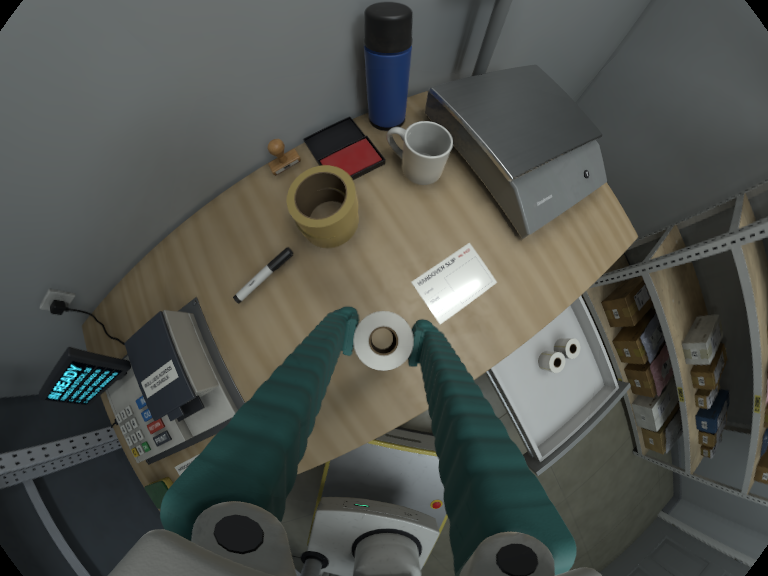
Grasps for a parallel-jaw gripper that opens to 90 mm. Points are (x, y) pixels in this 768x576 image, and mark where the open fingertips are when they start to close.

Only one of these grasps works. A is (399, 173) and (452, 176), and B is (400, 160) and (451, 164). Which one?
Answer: B

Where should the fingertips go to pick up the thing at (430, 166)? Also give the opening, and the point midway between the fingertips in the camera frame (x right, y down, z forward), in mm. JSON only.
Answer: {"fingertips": [[400, 144], [451, 156]], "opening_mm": 90, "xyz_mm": [71, -234, 427]}

